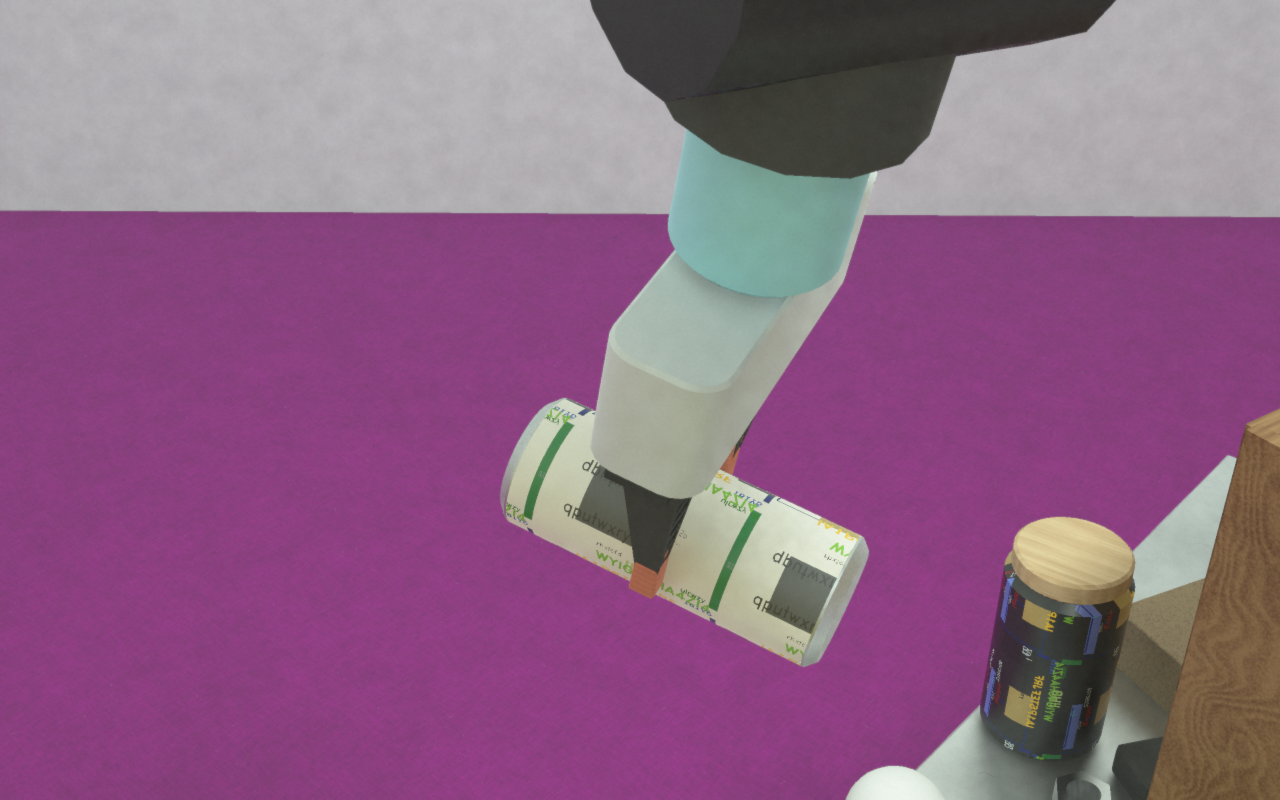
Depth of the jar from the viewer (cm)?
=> 91.8
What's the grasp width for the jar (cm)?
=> 7.6
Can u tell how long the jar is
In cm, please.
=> 15.5
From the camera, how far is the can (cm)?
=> 54.8
